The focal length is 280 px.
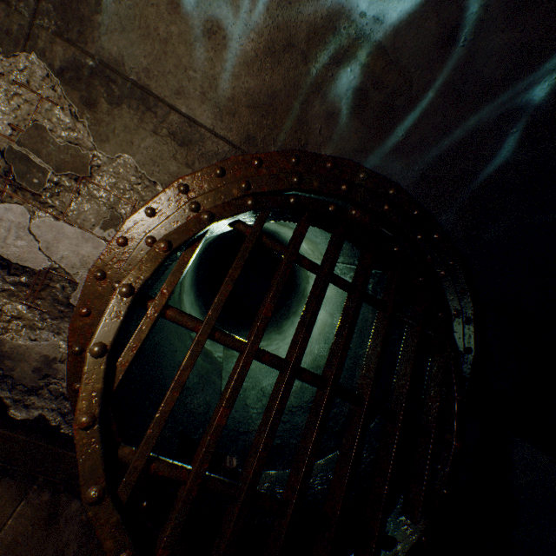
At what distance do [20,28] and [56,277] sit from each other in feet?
5.01

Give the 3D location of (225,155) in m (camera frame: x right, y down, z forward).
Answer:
(-0.37, -0.87, 1.96)

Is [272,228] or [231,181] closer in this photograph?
[231,181]

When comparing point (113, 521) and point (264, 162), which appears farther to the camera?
point (264, 162)

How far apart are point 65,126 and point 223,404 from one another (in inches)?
80.2

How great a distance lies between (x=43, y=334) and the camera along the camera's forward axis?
200 centimetres

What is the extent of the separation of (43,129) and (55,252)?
0.80 m

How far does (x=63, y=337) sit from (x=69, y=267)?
1.71ft

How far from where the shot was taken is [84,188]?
1.90 m

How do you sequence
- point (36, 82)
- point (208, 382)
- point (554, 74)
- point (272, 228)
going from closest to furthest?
1. point (554, 74)
2. point (36, 82)
3. point (208, 382)
4. point (272, 228)

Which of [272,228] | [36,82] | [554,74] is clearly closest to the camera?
[554,74]

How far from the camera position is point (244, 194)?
1.82 meters

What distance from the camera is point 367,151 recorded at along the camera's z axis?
196 cm

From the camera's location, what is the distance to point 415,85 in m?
1.72

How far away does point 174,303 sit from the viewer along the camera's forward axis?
4.12 m

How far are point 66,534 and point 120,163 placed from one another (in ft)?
8.27

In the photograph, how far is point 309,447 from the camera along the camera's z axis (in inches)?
66.0

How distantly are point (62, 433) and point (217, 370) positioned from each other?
7.95ft

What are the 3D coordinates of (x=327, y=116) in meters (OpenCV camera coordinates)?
(0.34, -1.08, 1.87)

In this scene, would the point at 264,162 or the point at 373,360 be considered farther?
the point at 373,360

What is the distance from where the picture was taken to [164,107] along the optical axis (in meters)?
1.85

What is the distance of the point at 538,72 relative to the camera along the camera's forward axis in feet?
5.16

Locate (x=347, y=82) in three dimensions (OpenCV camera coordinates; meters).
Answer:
(0.44, -1.23, 1.76)
